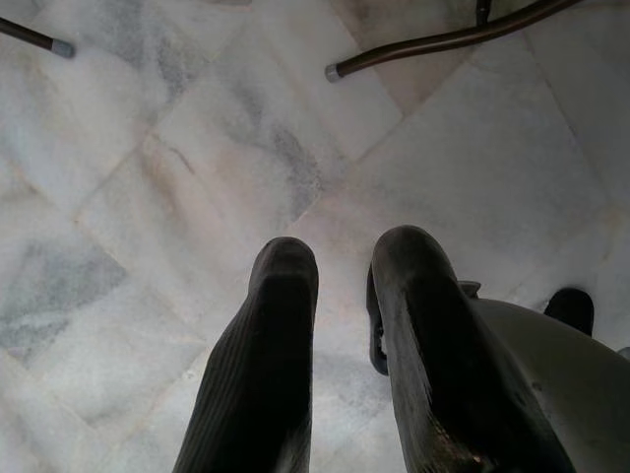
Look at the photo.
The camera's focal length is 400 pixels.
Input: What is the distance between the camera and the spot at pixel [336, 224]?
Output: Roughly 66.3 centimetres
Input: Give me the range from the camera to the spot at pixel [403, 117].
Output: Roughly 65.1 centimetres
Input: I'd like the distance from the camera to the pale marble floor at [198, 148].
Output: Roughly 66.9 centimetres
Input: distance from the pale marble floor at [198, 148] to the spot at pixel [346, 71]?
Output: Roughly 26.5 centimetres
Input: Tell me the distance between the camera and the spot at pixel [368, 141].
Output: Roughly 65.5 centimetres
